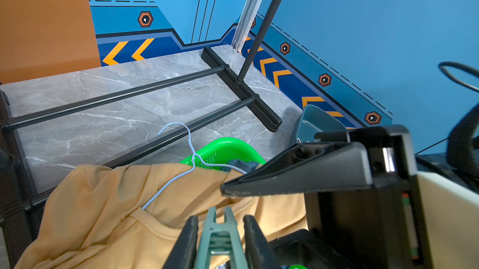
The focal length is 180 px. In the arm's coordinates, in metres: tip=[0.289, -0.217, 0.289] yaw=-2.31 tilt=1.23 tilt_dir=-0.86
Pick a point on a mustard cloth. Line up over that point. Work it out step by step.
Mustard cloth: at (103, 242)
Where the gripper would land: (222, 224)
Gap right in the picture ≈ -0.086 m
Gap up in the picture ≈ 0.016 m (as if seen from straight overhead; perspective puts the point's pixel below the landing spot)
Picture right, in the arm's axes = (cos(yaw), sin(yaw)) = (cos(-2.31), sin(-2.31)) = (-0.674, -0.739)
Picture up, in the arm's axes = (-sin(yaw), cos(yaw)) = (0.739, -0.674)
Move = gap right × picture right + gap up × picture up = -0.086 × (-0.674, -0.739) + 0.016 × (0.739, -0.674) = (0.070, 0.053) m
New position = tip + move = (0.289, -0.217) + (0.070, 0.053) = (0.359, -0.164) m
Distance to move = √(0.070² + 0.053²) = 0.088 m
Lined up already (within 0.02 m)? 0.088 ≥ 0.02, so no
